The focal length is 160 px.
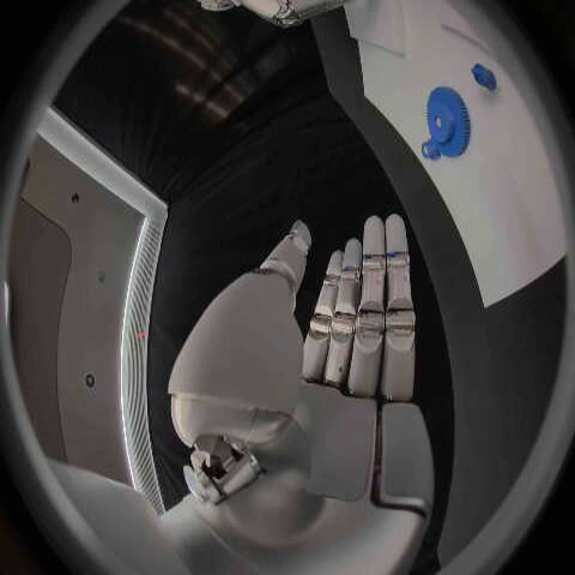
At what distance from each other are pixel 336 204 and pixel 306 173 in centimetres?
23.5

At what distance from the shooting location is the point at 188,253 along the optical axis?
42.75 inches

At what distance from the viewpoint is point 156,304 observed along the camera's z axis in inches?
48.04

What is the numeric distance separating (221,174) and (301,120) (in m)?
0.669

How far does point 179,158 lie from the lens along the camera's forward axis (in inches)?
41.50

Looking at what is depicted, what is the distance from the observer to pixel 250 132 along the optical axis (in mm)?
1014

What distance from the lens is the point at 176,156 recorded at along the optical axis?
3.374ft

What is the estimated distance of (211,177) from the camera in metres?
1.124

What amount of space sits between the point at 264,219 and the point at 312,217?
267 millimetres

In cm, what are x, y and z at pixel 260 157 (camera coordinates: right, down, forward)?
(-19.5, -68.3, 93.4)

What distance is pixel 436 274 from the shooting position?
0.715 ft

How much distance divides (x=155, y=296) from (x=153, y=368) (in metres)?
0.551

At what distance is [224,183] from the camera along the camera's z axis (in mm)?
1036

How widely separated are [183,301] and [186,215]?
622mm

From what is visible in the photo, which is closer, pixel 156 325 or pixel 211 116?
pixel 211 116

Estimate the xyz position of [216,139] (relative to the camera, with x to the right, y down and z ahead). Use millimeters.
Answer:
(-584, -934, 1009)

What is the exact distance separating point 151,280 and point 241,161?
124.0 cm

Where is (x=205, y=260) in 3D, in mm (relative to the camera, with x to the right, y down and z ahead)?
(-561, -142, 988)

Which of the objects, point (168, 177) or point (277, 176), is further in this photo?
point (168, 177)

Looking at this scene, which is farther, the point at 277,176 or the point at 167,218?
the point at 167,218

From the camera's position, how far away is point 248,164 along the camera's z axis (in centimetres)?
96.7
